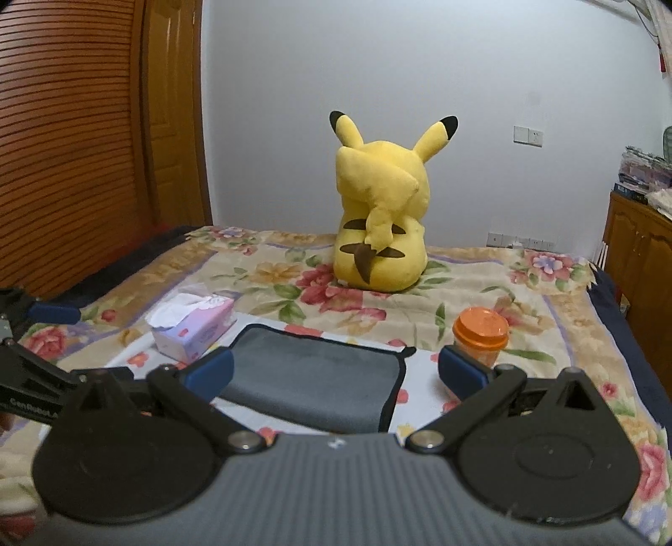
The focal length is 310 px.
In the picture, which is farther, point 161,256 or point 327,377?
point 161,256

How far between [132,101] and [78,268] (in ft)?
1.873

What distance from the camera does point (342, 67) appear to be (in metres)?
1.435

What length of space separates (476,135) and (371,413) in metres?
1.541

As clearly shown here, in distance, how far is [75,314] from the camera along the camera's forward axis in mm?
551

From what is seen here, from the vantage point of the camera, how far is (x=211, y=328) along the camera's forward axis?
0.545 meters

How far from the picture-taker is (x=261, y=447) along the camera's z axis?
5.5cm

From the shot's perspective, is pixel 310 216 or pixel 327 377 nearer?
pixel 327 377

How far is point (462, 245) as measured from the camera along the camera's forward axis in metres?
1.703

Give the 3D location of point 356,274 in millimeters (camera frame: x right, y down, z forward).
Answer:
(45, -1, 748)

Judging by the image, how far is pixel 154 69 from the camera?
1267mm

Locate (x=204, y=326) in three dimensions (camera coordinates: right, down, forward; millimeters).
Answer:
(-240, 94, 521)

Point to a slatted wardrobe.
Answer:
[63,147]

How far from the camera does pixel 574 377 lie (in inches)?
2.83

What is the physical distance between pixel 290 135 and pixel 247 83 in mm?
463

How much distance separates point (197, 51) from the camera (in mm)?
1508

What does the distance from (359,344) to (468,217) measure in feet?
4.407
